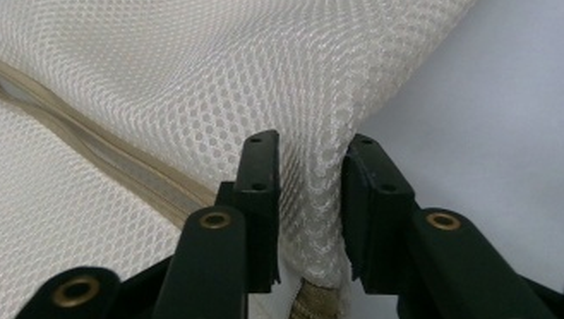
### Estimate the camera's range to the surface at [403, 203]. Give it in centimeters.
7.1

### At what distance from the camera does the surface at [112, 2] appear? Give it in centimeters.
18.2

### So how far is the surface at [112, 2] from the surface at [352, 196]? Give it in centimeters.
16.4

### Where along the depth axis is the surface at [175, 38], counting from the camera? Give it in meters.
0.176

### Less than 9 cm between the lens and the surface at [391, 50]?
no

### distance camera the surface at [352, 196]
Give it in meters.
0.085

